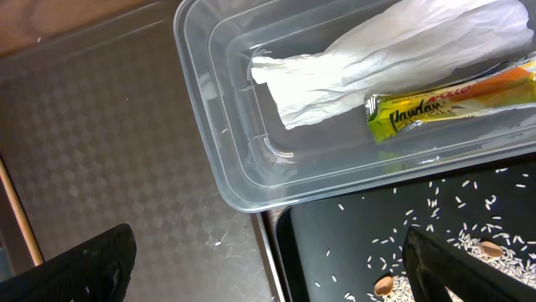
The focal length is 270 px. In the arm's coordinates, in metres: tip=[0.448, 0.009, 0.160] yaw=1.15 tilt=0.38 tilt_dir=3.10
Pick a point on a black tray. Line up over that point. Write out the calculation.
Black tray: pixel (316, 227)
Going straight down, the gripper lands at: (282, 201)
Gap right in the picture ≈ 0.024 m
Gap up in the picture ≈ -0.052 m
Picture right, in the arm's axes = (cos(yaw), sin(yaw)) = (cos(1.15), sin(1.15)) = (0.408, 0.913)
Picture up, in the arm's axes = (-sin(yaw), cos(yaw)) = (-0.913, 0.408)
Move = gap right × picture right + gap up × picture up = 0.024 × (0.408, 0.913) + (-0.052) × (-0.913, 0.408) = (0.057, 0.001) m
New position = tip + move = (0.448, 0.009) + (0.057, 0.001) = (0.505, 0.010) m
Length of the move = √(0.057² + 0.001²) = 0.057 m
Lined up before the move (within 0.02 m)? 0.057 ≥ 0.02, so no
